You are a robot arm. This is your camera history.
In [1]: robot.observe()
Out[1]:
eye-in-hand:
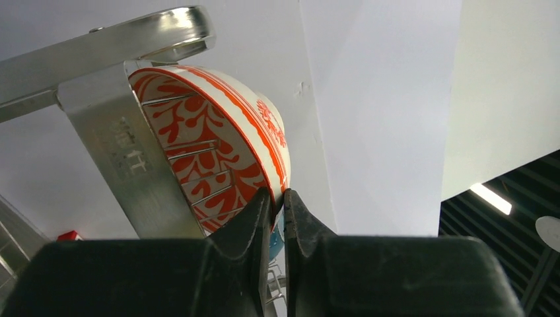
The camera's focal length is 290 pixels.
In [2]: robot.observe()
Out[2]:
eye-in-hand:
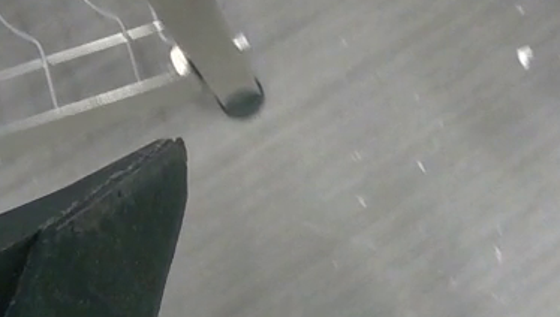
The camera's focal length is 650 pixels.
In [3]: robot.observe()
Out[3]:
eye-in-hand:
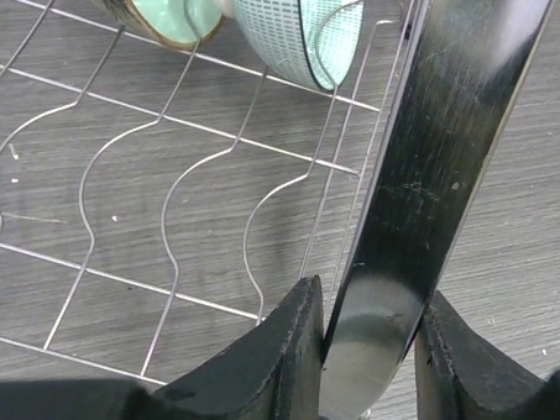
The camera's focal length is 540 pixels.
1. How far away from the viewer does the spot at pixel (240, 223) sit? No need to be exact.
Roughly 12 in.
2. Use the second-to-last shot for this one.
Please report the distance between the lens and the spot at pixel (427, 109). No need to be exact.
Roughly 13 in.
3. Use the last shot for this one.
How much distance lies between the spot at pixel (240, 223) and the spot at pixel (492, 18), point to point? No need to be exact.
Roughly 9 in.
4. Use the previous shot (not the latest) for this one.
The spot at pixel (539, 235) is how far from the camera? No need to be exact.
Roughly 12 in.
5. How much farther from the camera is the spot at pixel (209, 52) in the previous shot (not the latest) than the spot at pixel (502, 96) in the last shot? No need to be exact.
7 in.
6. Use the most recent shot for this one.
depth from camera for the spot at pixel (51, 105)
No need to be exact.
Roughly 13 in.
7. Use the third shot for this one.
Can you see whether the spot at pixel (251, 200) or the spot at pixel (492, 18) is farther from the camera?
The spot at pixel (251, 200).
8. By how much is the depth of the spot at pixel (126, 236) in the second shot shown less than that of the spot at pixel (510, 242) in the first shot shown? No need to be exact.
73 in.
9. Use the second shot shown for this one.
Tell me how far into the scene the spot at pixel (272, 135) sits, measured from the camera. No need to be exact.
Roughly 13 in.
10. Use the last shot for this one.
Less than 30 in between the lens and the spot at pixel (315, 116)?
Yep.
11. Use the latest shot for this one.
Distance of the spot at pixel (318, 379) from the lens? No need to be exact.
Roughly 5 in.
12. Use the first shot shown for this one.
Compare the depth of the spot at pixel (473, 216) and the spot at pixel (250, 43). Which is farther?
The spot at pixel (473, 216).
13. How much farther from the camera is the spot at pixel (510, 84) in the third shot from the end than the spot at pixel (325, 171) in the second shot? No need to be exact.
20 in.
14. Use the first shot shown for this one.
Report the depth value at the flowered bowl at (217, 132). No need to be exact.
Roughly 7 in.
